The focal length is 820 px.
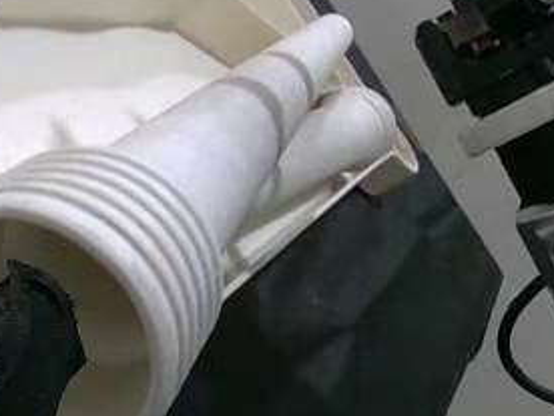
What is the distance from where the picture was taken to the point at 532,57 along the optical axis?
239 mm

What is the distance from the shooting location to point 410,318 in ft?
1.485

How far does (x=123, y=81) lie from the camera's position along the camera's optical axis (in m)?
0.305

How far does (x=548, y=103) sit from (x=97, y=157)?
155mm

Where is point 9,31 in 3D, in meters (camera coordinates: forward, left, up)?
(0.265, 0.088, 0.058)

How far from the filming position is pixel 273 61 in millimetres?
261

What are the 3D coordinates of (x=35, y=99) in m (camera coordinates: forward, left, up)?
(0.256, 0.077, 0.034)

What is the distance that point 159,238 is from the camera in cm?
12.6

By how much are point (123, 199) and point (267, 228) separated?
17.7 cm

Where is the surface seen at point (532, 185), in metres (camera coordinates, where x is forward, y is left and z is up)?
(0.261, -0.082, 0.007)

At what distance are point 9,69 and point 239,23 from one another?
147mm

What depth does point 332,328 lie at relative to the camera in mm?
354

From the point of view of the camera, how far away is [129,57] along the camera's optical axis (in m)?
0.317

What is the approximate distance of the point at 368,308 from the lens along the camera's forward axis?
1.329 ft

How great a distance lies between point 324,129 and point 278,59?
0.250 feet

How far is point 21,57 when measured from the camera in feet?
0.861

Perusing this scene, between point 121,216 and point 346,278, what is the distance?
28.4 centimetres
